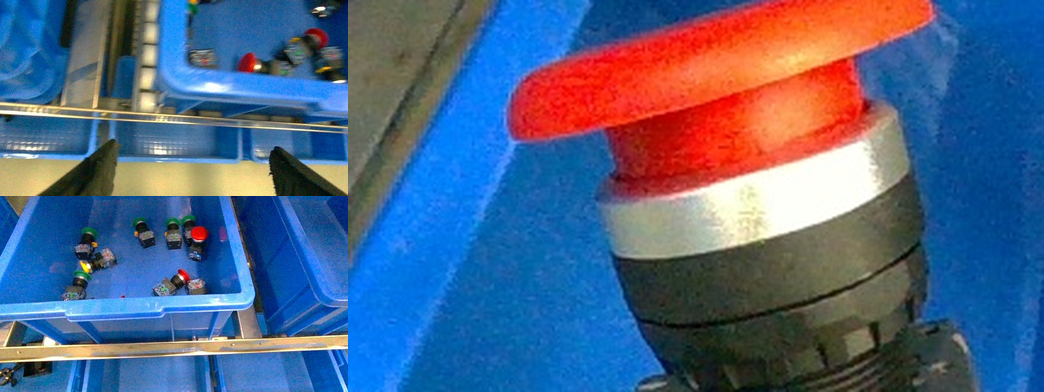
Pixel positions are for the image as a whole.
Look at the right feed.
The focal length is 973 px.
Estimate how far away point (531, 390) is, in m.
0.353
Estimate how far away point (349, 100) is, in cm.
34.3
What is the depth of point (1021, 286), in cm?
53.9
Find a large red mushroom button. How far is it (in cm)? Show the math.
Location: (725, 81)
Edges: (707, 15), (750, 170)
Size in pixels = sqrt((750 - 707)^2 + (170 - 15)^2) = 161 px
True size: about 1.3 cm
Depth = focal length * true size / size in pixels = 973 * 1.3 / 161 = 7.9 cm
